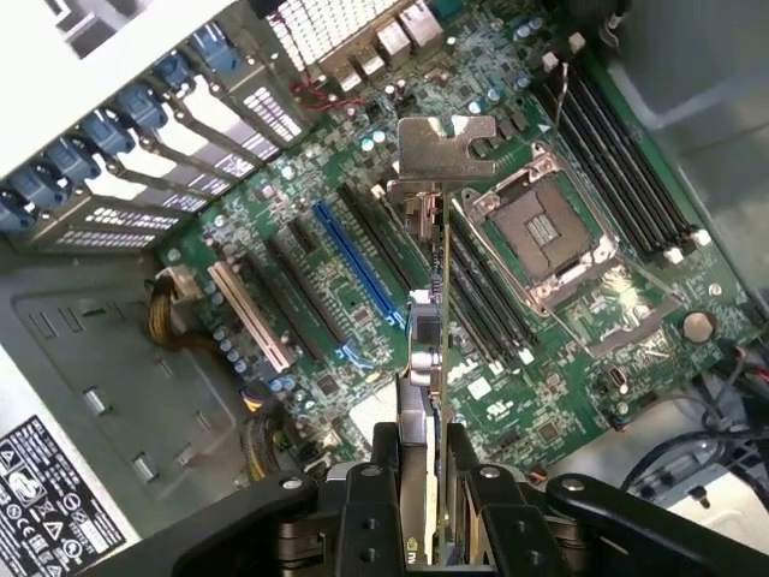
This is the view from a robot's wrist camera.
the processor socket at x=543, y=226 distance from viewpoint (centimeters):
31.5
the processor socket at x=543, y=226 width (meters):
0.075
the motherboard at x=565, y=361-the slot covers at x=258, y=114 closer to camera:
slot covers
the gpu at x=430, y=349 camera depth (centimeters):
14.4
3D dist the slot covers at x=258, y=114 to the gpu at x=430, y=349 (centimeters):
17.4
